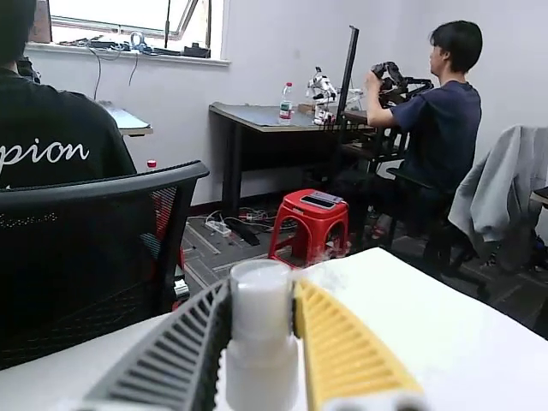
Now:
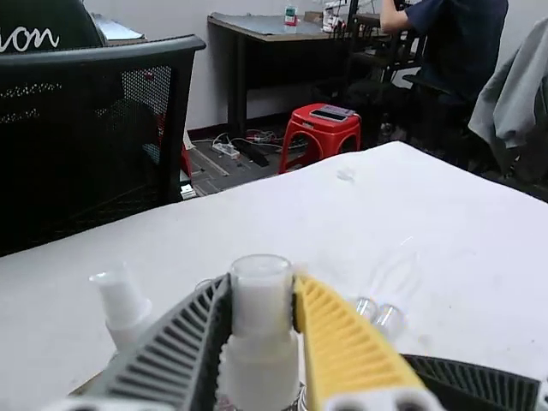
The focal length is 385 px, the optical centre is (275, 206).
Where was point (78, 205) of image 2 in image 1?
[77, 302]
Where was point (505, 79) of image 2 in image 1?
[479, 178]
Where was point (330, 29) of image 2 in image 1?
[321, 122]
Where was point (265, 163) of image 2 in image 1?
[256, 242]
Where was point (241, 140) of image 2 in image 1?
[234, 219]
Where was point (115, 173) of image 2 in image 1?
[115, 271]
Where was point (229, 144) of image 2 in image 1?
[222, 222]
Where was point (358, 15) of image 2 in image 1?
[346, 112]
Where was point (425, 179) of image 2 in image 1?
[404, 288]
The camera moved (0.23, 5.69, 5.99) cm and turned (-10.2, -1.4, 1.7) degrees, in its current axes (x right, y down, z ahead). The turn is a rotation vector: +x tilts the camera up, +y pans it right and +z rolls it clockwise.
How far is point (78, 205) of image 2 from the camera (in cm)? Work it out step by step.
Match in image 1: (77, 302)
Lens distortion: small
With the camera's turn undone = (77, 302) rotated by (10.2, 1.4, -1.7) degrees = (96, 236)
Parallax in y = 236 − 205 = 31 px
Pixels from centre = 236 − 206 = 30 px
Depth = (focal length × move down − pixels from centre × move ahead) ÷ parallax = (385 × 5.69 − 30 × 5.99) ÷ 31 = (2190.65 − 179.7) ÷ 31 = 2010.95 ÷ 31 = 64.9 cm
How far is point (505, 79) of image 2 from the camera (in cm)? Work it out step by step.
Match in image 1: (479, 178)
Lens distortion: small
With the camera's turn undone = (479, 178) rotated by (10.2, 1.4, -1.7) degrees = (496, 100)
Parallax in y = 100 − 79 = 21 px
Pixels from centre = 100 − 206 = -106 px
Depth = (focal length × move down − pixels from centre × move ahead) ÷ parallax = (385 × 5.69 − (-106) × 5.99) ÷ 21 = (2190.65 − (-634.94)) ÷ 21 = 2825.59 ÷ 21 = 134.6 cm
